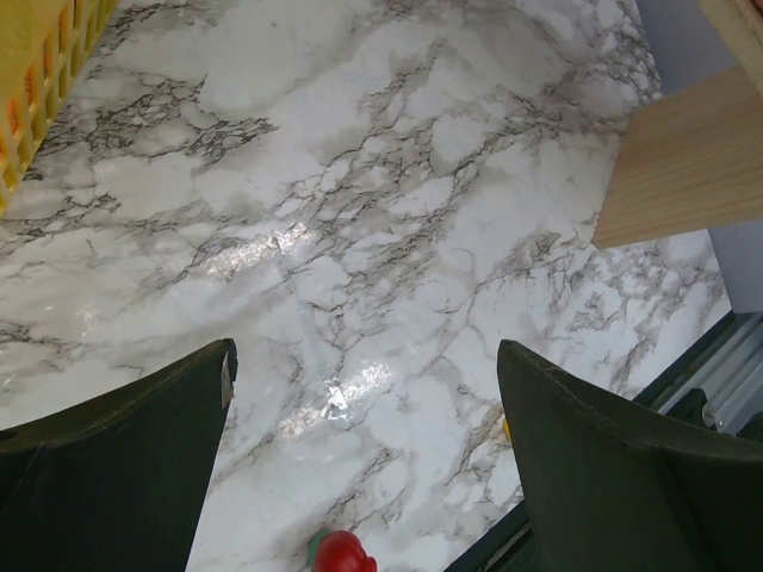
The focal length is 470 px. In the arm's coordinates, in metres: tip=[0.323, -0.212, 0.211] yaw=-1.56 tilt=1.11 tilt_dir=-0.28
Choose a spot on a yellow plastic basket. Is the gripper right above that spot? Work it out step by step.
Yellow plastic basket: pixel (49, 36)
Going straight down, the gripper lands at: (234, 360)
Offset right in the image ~ -0.105 m
Offset up in the image ~ 0.131 m
Image right, in the arm's axes = (cos(yaw), sin(yaw)) = (cos(-1.56), sin(-1.56)) = (0.011, -1.000)
Image up, in the arm's axes = (-sin(yaw), cos(yaw)) = (1.000, 0.011)
Move = offset right * image right + offset up * image up = -0.105 * (0.011, -1.000) + 0.131 * (1.000, 0.011) = (0.130, 0.106) m
Target = tip + move = (0.323, -0.212) + (0.130, 0.106) = (0.453, -0.106) m
Distance to move = sqrt(0.130**2 + 0.106**2) = 0.168 m
Lined up (within 0.02 m)? 0.168 >= 0.02, so no
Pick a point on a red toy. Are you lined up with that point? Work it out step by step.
Red toy: pixel (340, 553)
Going straight down, the gripper lands at: (234, 360)
Offset right in the image ~ 0.063 m
Offset up in the image ~ -0.122 m
Image right, in the arm's axes = (cos(yaw), sin(yaw)) = (cos(-1.56), sin(-1.56)) = (0.011, -1.000)
Image up, in the arm's axes = (-sin(yaw), cos(yaw)) = (1.000, 0.011)
Move = offset right * image right + offset up * image up = 0.063 * (0.011, -1.000) + (-0.122) * (1.000, 0.011) = (-0.121, -0.064) m
Target = tip + move = (0.323, -0.212) + (-0.121, -0.064) = (0.202, -0.276) m
Distance to move = sqrt((-0.121)**2 + (-0.064)**2) = 0.137 m
Lined up (within 0.02 m)? 0.137 >= 0.02, so no
